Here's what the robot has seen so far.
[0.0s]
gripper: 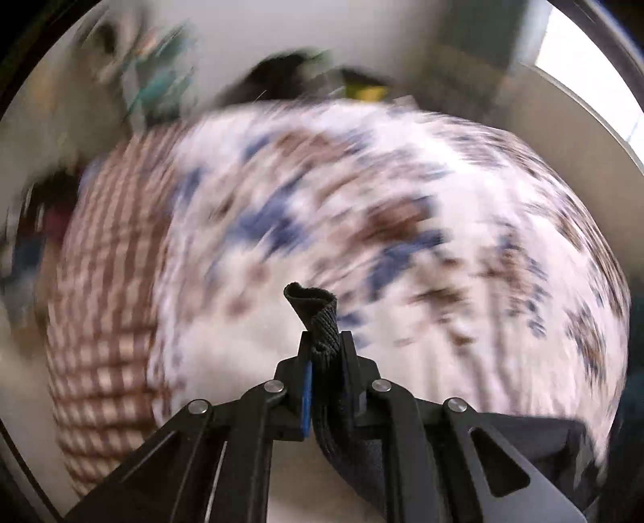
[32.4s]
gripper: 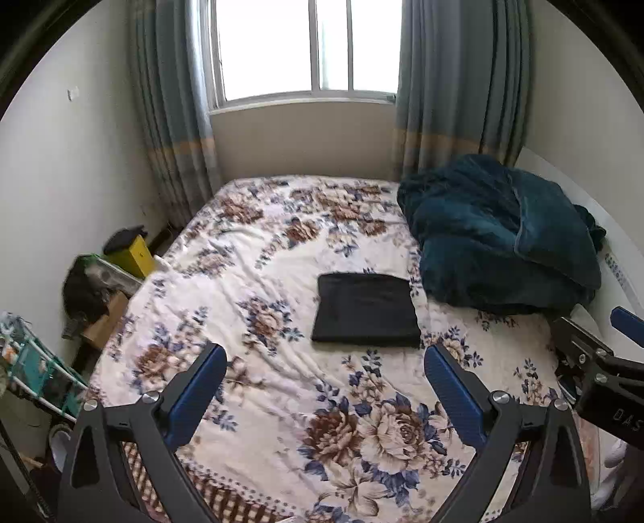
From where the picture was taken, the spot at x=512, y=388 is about 22.5 in away.
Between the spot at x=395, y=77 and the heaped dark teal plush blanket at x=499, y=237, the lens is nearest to the heaped dark teal plush blanket at x=499, y=237.
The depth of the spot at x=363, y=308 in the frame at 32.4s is 31.4 in.
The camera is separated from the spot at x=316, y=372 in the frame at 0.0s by 3.9 in.
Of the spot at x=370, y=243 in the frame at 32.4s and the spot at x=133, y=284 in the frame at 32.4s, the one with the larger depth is the spot at x=133, y=284 in the frame at 32.4s.
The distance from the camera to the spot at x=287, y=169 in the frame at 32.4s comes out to 65.6 in.
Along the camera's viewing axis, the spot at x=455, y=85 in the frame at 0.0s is 46.6 in out.
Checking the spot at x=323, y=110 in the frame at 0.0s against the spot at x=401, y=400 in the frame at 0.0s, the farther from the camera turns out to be the spot at x=323, y=110 in the frame at 0.0s.
